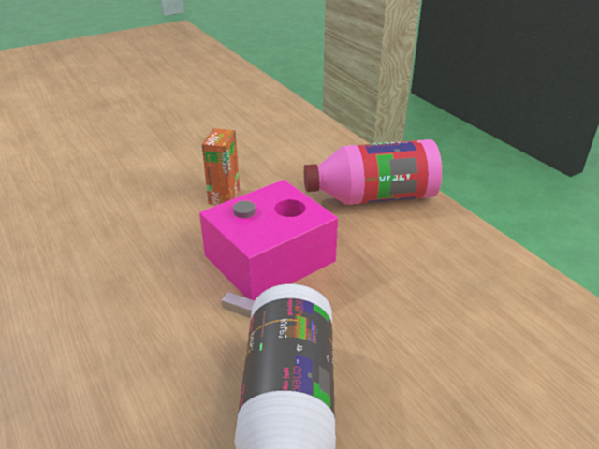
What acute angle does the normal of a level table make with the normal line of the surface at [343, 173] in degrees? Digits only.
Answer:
61
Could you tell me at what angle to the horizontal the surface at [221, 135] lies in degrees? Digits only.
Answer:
0
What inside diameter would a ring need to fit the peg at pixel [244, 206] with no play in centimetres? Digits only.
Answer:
2.0
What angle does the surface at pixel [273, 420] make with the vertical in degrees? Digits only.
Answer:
58
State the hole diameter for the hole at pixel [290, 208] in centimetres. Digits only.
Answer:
3.0
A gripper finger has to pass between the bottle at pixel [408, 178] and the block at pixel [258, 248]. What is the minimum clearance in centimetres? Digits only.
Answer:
3.1
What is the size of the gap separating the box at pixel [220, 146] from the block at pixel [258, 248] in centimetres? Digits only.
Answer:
5.7
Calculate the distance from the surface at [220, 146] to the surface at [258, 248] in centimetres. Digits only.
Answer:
15.0
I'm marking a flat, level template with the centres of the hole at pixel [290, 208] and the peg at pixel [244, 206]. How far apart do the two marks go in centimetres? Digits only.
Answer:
4.3
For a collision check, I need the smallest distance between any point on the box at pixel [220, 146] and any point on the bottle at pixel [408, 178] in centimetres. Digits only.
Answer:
7.5
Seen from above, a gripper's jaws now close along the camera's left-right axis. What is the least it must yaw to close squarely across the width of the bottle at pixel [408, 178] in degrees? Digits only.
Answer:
81
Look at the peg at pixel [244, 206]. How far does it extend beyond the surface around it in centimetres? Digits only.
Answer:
0.6
